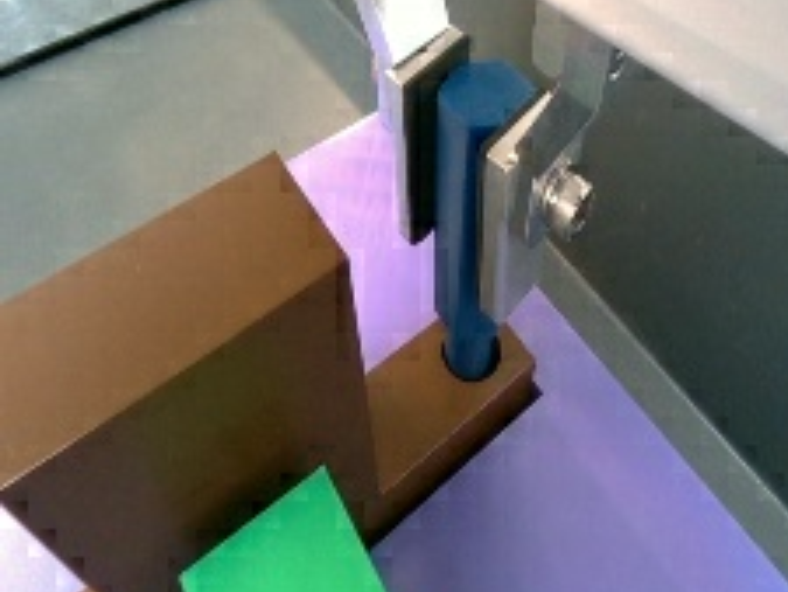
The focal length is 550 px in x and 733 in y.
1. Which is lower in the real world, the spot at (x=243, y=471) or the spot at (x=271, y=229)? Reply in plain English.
Of the spot at (x=243, y=471) and the spot at (x=271, y=229), the spot at (x=243, y=471) is lower.
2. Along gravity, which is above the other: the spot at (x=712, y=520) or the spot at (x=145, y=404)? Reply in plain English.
Of the spot at (x=712, y=520) and the spot at (x=145, y=404), the spot at (x=145, y=404) is higher.
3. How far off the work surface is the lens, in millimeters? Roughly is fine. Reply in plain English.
The camera is 152 millimetres above the work surface.
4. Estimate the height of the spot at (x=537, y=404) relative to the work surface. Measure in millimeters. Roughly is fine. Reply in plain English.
Relative to the work surface, the height of the spot at (x=537, y=404) is 0 millimetres.
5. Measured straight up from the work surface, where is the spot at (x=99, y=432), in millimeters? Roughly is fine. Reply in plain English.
Relative to the work surface, the height of the spot at (x=99, y=432) is 82 millimetres.
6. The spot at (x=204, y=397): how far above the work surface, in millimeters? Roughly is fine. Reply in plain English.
Relative to the work surface, the height of the spot at (x=204, y=397) is 76 millimetres.
